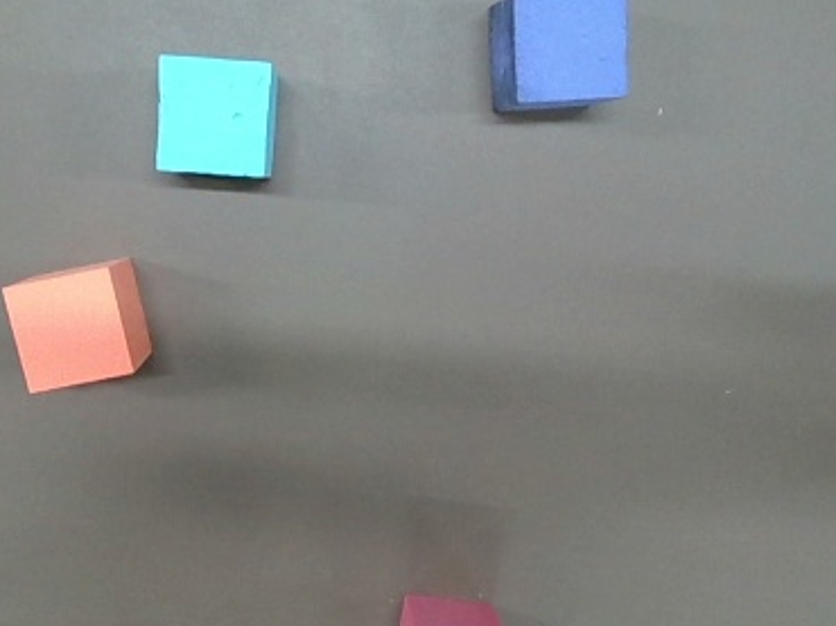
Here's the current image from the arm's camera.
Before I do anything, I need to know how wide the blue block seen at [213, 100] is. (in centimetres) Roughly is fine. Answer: 6 centimetres.
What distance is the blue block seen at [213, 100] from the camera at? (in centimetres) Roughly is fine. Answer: 45 centimetres.
